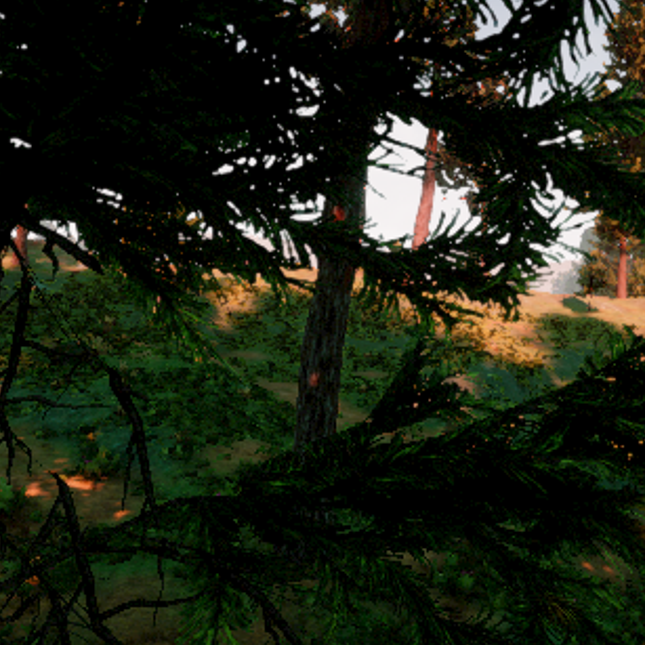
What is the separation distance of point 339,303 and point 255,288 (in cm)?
2398

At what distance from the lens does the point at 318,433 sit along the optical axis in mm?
9411

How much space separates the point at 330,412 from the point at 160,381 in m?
8.79

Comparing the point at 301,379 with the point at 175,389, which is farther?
the point at 175,389

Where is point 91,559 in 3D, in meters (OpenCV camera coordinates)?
(-3.13, 3.27, 9.57)

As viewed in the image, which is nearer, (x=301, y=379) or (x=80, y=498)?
(x=301, y=379)

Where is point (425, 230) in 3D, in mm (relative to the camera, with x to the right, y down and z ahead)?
(5840, -5132, 37127)

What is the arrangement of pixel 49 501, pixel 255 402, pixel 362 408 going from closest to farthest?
pixel 49 501
pixel 255 402
pixel 362 408

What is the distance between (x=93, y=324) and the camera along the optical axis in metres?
26.6

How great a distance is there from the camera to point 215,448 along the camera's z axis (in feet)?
44.3

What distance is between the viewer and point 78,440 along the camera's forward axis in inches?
580

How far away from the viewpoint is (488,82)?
56.7 meters

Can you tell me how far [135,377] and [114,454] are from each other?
3.45 metres

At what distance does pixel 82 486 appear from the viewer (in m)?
12.6

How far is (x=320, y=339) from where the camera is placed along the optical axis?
366 inches

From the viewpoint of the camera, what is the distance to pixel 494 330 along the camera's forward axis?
29.5 metres

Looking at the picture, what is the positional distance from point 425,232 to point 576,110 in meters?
36.5

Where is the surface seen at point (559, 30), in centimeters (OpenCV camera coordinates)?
(44, -54, 121)

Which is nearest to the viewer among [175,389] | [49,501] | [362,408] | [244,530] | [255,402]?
[244,530]

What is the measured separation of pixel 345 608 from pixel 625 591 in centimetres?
1102

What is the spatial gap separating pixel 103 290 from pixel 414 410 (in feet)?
98.9

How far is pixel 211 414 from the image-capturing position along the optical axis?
15.6 meters
